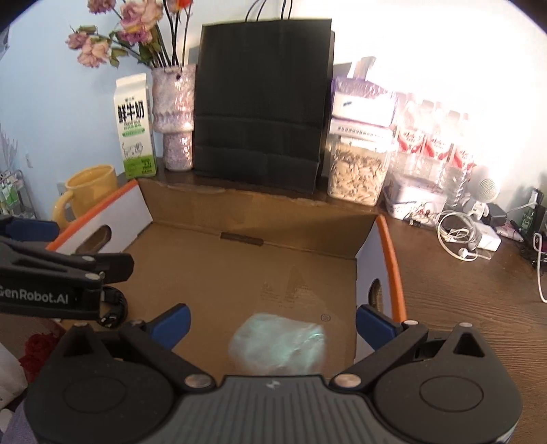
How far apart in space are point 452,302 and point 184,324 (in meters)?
0.30

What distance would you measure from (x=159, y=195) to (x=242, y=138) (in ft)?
0.67

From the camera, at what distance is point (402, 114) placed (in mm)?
400

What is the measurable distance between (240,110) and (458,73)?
458 millimetres

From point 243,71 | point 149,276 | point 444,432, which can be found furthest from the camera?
point 243,71

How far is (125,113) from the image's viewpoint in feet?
1.32

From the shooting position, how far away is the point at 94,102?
588mm

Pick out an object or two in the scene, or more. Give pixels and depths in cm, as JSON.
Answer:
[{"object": "dark wooden tabletop", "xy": [462, 290], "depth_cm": 27.3}]

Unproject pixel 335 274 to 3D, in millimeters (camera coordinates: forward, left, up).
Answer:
(288, -71, -32)

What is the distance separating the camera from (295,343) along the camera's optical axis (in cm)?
21.6

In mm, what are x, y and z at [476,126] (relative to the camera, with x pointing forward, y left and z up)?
(362, -428, 254)

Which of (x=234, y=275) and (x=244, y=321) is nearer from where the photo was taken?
(x=244, y=321)

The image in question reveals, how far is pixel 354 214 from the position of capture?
0.901 feet

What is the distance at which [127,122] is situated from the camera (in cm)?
41.7

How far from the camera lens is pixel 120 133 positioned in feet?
1.39

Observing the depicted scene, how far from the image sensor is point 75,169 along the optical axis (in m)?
0.79

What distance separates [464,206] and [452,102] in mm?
229

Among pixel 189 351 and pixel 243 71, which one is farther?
pixel 243 71
